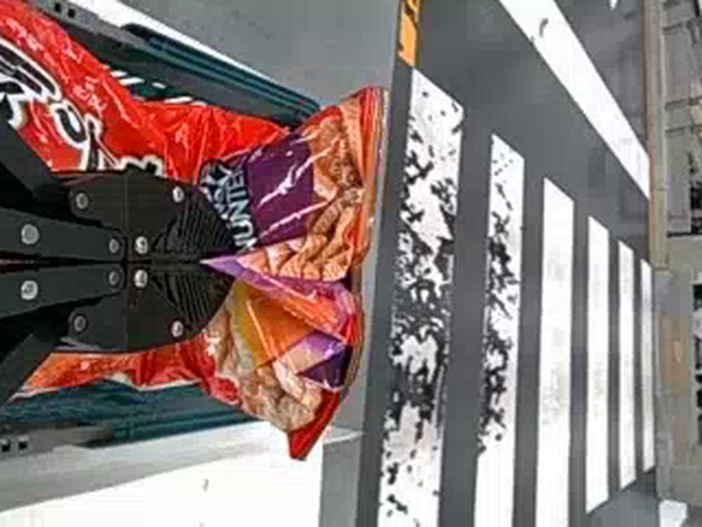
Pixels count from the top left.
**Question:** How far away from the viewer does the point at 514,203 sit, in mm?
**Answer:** Approximately 2633 millimeters.

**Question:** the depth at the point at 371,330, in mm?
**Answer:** Approximately 1711 millimeters.

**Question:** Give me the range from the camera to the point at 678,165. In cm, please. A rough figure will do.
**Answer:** Approximately 598 centimeters.

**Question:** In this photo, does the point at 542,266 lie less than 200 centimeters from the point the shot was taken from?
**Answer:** No.

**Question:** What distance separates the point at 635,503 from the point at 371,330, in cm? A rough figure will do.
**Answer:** Approximately 420 centimeters.

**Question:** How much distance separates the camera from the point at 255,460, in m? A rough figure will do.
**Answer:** Approximately 0.46 meters.

